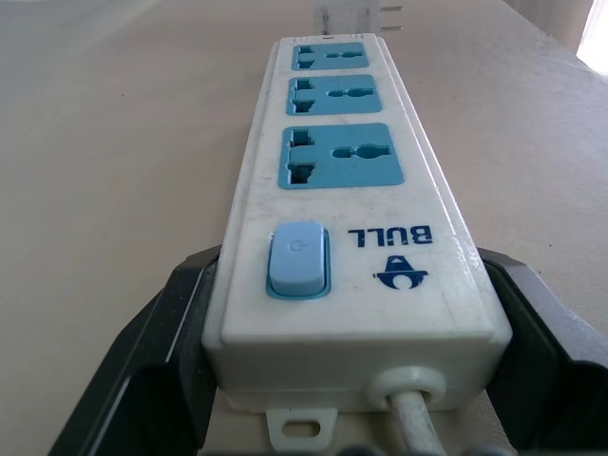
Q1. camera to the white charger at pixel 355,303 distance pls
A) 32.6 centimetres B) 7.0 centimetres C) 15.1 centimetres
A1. B) 7.0 centimetres

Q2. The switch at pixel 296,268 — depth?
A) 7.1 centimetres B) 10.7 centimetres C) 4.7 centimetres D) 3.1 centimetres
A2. A) 7.1 centimetres

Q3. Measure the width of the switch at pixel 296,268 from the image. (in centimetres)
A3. 1.0 centimetres.

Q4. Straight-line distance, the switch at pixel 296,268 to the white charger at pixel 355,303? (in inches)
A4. 0.5 inches.

